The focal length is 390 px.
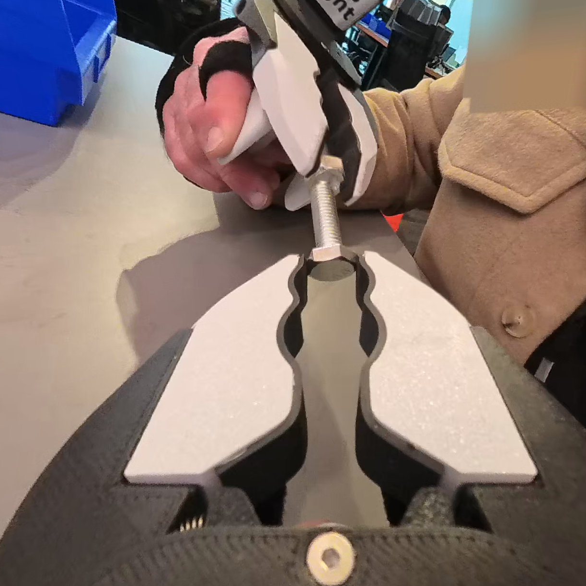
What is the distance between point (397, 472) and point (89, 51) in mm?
409

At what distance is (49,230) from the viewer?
253 millimetres

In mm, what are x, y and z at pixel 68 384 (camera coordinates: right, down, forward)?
(-98, 41, 188)

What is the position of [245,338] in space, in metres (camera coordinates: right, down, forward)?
(-0.010, 0.010, 0.092)

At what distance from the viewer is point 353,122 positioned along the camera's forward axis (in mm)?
182

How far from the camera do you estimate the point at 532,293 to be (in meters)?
0.246

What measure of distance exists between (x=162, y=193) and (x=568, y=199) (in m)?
0.301

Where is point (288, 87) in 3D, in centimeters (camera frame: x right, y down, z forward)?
(0.0, -8.2, 15.5)

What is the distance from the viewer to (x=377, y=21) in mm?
3424

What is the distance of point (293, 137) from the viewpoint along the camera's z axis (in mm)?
148

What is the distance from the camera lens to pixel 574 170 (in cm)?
22.9

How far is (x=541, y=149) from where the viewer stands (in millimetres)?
248

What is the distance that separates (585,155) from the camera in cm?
23.0

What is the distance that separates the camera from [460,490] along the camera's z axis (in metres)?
0.059
